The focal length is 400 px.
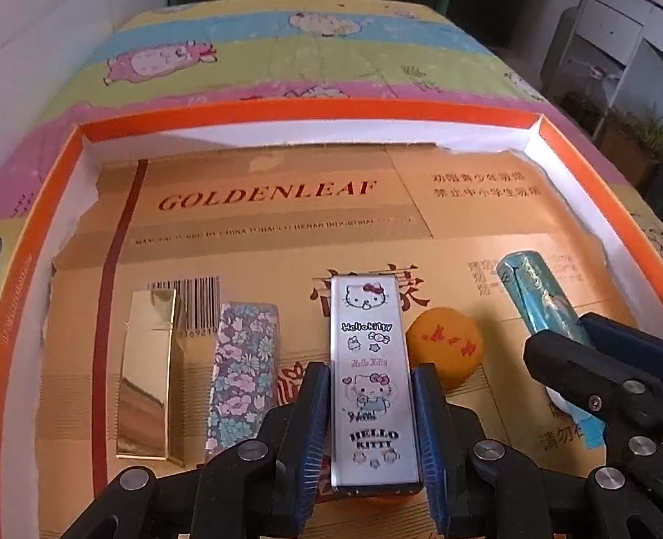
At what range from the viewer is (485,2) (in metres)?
1.738

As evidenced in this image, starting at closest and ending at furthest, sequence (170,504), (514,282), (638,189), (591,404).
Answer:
(170,504) → (591,404) → (514,282) → (638,189)

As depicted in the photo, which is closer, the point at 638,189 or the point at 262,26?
the point at 262,26

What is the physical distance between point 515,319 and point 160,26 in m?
0.517

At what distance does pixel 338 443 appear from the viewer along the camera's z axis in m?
0.104

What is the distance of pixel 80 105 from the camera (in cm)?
26.4

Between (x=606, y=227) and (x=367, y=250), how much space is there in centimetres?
14.3

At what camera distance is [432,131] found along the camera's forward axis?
233 millimetres

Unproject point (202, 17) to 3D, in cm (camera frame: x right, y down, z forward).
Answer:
(-18.0, -33.0, 43.0)

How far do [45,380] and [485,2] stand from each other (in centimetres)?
242.8

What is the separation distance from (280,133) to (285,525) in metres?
0.200

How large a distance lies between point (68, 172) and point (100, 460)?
143 millimetres

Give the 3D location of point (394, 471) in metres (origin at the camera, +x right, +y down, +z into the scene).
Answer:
(0.016, 0.055, 0.098)

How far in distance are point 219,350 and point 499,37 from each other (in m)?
2.511

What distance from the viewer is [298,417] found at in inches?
3.68

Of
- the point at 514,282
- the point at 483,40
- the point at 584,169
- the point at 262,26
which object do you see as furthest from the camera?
the point at 483,40

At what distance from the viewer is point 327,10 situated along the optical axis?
1.523 feet

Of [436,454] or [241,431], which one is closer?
[436,454]

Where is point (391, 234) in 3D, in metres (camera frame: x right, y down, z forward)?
(0.028, -0.016, 0.183)

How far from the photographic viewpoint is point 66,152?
170 mm

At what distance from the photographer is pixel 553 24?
5.388 feet

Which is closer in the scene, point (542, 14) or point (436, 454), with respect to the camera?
point (436, 454)

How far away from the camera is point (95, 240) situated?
0.549 feet
